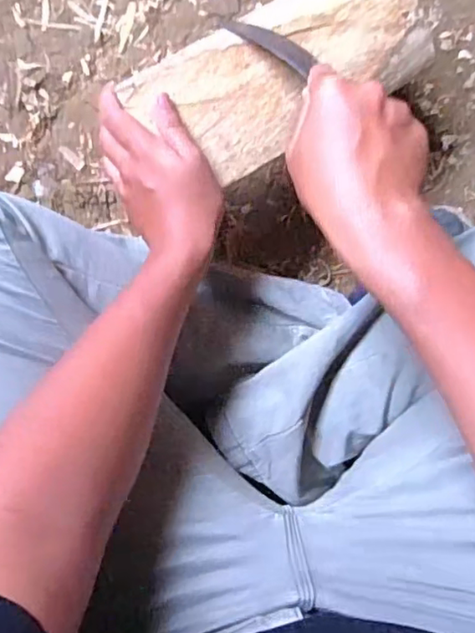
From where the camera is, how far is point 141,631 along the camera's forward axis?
350 millimetres

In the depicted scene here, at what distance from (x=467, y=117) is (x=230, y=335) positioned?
14.71 inches

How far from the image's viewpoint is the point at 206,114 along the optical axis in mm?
491

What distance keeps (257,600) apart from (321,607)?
0.134 ft

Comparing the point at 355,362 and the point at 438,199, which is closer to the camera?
the point at 355,362

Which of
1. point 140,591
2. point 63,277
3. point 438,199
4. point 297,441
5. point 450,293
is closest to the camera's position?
point 450,293

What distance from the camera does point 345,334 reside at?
48.0 centimetres

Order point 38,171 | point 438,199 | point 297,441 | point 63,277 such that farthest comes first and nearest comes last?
point 438,199 → point 38,171 → point 297,441 → point 63,277

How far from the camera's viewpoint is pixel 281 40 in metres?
0.493

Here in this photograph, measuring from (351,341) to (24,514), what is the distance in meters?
0.286

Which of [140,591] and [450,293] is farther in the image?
[140,591]

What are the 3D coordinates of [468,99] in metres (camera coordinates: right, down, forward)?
(0.254, -0.239, 0.663)

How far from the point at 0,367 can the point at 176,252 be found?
0.489 feet

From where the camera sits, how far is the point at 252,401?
0.489 metres

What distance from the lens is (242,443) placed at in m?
0.484

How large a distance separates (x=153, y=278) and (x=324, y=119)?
15.5 centimetres

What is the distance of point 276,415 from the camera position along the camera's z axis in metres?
0.483

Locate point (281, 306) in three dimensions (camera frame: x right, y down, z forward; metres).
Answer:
(0.040, -0.009, 0.550)

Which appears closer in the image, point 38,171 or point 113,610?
point 113,610

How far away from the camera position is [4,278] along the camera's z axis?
1.303 feet

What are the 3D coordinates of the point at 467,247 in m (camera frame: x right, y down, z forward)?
(0.180, -0.055, 0.474)

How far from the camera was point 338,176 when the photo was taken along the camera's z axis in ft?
1.175

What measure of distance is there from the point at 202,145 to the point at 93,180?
0.537 feet
